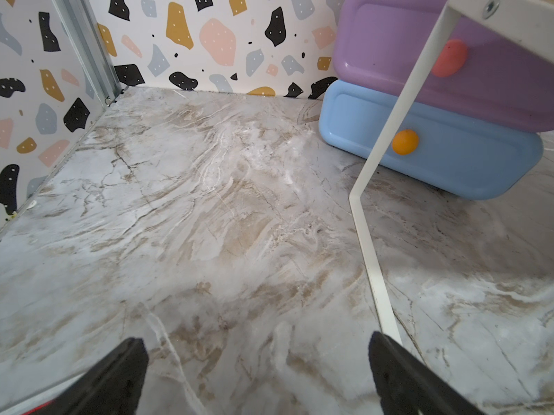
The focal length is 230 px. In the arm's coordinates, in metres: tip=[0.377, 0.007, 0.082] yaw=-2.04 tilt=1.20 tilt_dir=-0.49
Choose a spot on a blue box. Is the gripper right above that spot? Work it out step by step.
Blue box: at (450, 158)
Where the gripper would land: (253, 381)
Error right in the picture ≈ 0.194 m
Error up in the picture ≈ 0.167 m
Picture right, in the arm's axes = (cos(yaw), sin(yaw)) = (cos(-2.04), sin(-2.04)) = (-0.452, -0.892)
Picture up, in the arm's axes = (-sin(yaw), cos(yaw)) = (0.892, -0.452)
Move = error right × picture right + error up × picture up = 0.194 × (-0.452, -0.892) + 0.167 × (0.892, -0.452) = (0.061, -0.249) m
Target = tip + move = (0.377, 0.007) + (0.061, -0.249) = (0.438, -0.242) m
Length of the move = √(0.061² + (-0.249)²) = 0.256 m
Lined up (within 0.02 m)? 0.256 ≥ 0.02, so no
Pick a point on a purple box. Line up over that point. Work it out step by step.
Purple box: at (397, 43)
Where the gripper would land: (253, 381)
Error right in the picture ≈ 0.121 m
Error up in the picture ≈ 0.214 m
Picture right, in the arm's axes = (cos(yaw), sin(yaw)) = (cos(-2.04), sin(-2.04)) = (-0.452, -0.892)
Picture up, in the arm's axes = (-sin(yaw), cos(yaw)) = (0.892, -0.452)
Move = error right × picture right + error up × picture up = 0.121 × (-0.452, -0.892) + 0.214 × (0.892, -0.452) = (0.136, -0.205) m
Target = tip + move = (0.377, 0.007) + (0.136, -0.205) = (0.513, -0.198) m
Length of the move = √(0.136² + (-0.205)²) = 0.246 m
Lined up before moving (within 0.02 m)? 0.246 ≥ 0.02, so no
